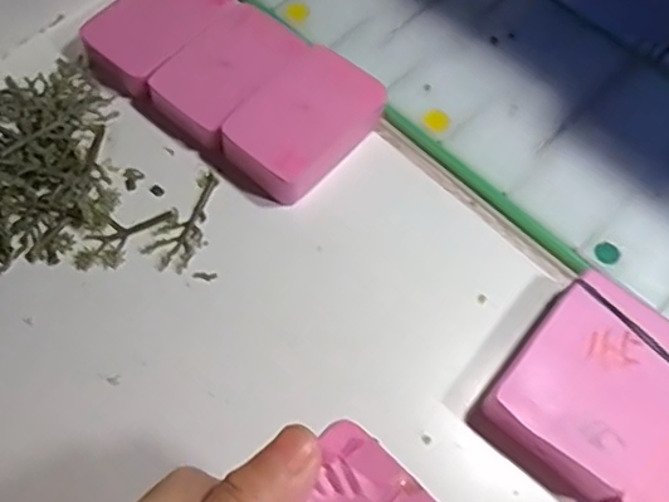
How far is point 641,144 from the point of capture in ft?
1.142

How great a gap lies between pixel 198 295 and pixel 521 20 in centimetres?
21.9

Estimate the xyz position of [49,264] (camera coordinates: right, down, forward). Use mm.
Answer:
(-125, 6, 304)

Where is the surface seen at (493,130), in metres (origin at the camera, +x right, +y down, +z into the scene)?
(0.074, -0.057, 0.342)

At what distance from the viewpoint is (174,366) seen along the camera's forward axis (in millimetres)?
291

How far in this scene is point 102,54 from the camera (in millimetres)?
342

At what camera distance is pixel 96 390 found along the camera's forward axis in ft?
0.926

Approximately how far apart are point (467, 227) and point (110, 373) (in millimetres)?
168

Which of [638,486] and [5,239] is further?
[5,239]

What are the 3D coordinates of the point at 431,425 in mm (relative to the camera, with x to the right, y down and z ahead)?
(37, 67, 288)

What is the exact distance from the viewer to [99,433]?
0.912ft

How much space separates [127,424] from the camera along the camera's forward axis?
0.280m

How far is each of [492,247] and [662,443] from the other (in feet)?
0.327

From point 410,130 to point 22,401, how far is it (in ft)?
0.684

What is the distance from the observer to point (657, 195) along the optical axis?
33.6 cm

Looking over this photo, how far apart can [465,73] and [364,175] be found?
7.5cm

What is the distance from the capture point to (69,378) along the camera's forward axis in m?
0.285

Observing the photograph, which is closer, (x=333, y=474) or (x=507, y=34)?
(x=333, y=474)

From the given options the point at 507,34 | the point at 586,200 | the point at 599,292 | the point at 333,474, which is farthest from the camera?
the point at 507,34

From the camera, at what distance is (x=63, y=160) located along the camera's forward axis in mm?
316

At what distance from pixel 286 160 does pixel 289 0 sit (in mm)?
111

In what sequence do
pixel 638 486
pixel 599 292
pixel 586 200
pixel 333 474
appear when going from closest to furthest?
pixel 333 474 → pixel 638 486 → pixel 599 292 → pixel 586 200

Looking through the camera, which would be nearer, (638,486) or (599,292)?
(638,486)
